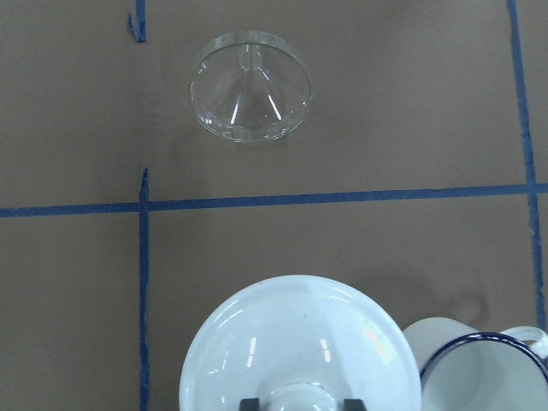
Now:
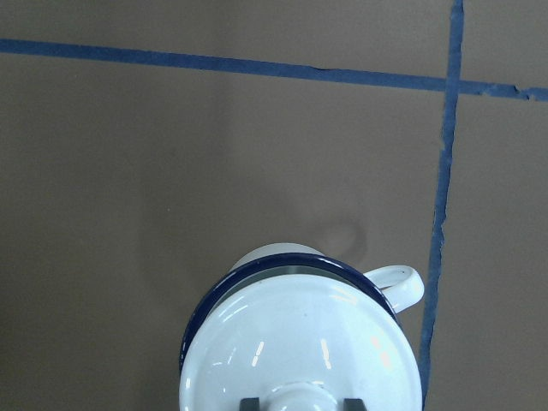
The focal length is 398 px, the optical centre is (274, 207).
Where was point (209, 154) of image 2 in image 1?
[367, 260]
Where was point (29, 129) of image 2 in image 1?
[238, 258]
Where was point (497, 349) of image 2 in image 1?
out of view
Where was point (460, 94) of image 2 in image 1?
[538, 193]
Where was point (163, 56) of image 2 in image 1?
[325, 195]
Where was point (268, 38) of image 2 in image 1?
[397, 173]
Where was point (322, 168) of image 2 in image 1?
[449, 259]
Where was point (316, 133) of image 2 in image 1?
[440, 234]
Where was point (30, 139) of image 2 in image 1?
[239, 266]
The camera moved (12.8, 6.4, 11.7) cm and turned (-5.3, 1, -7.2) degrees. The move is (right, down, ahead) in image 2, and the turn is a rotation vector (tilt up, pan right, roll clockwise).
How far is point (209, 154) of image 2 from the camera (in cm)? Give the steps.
Match in image 1: (367, 260)
Lens distortion: small
With the camera's turn undone = (367, 260) rotated by (5.3, -1, 7.2) degrees = (354, 233)
Shift in x = 354 − 209 = 145 px
Pixels from centre = 354 − 274 = 80 px
Depth = (focal length × move right − pixels from centre × move ahead) ÷ shift = (398 × 12.8 − 80 × 11.7) ÷ 145 = (5094.4 − 936) ÷ 145 = 4158.4 ÷ 145 = 28.7 cm
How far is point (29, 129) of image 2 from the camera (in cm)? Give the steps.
Match in image 1: (238, 258)
Lens distortion: small
With the camera's turn undone = (238, 258) rotated by (5.3, -1, 7.2) degrees = (227, 216)
Shift in x = 227 − 29 = 198 px
Pixels from centre = 227 − 274 = -47 px
Depth = (focal length × move right − pixels from centre × move ahead) ÷ shift = (398 × 12.8 − (-47) × 11.7) ÷ 198 = (5094.4 − (-549.9)) ÷ 198 = 5644.3 ÷ 198 = 28.5 cm
